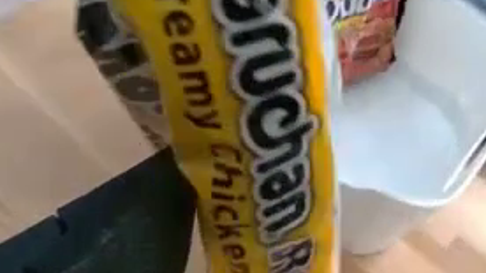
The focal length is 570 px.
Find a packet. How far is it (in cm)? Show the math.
Location: (203, 23)
Endpoints: (99, 65), (324, 65)
Size in pixels = 324 - 99 = 225 px
Real size ≈ 3.3 cm
Distance = focal length · real size / size in pixels = 570 · 3.3 / 225 = 8.4 cm
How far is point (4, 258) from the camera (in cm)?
6.3
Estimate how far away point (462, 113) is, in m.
0.34
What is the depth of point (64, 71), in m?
0.34
